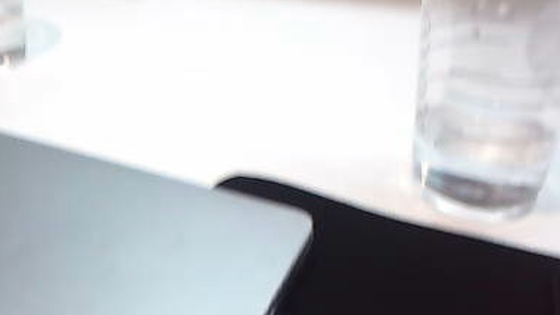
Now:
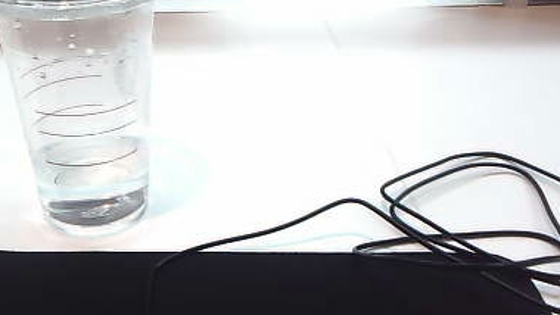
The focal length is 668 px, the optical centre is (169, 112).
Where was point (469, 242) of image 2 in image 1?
out of view
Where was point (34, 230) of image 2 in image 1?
[401, 195]
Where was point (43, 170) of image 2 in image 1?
[431, 133]
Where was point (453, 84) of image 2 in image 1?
out of view
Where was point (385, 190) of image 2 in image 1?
out of view
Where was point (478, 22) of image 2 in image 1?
out of view
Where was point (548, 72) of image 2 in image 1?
out of view
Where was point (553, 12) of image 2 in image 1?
out of view
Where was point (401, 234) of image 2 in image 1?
out of view
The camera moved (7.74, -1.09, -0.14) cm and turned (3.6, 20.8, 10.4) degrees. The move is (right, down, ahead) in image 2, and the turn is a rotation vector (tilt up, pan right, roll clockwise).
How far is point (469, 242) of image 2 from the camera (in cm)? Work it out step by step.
In image 1: out of view, so can't triangulate
Depth ≈ 37.0 cm
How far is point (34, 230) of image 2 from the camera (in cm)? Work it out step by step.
In image 1: (401, 195)
Lens distortion: small
With the camera's turn undone = (401, 195) rotated by (-3.6, -20.8, -10.4) degrees = (166, 212)
Parallax in x = 166 - 34 = 132 px
Pixels from centre = 166 - 169 = -3 px
Depth = (focal length * move right - pixels from centre * move ahead) / parallax = (668 * 7.74 - (-3) * (-0.14)) / 132 = (5170.32 - 0.42) / 132 = 5169.9 / 132 = 39.2 cm
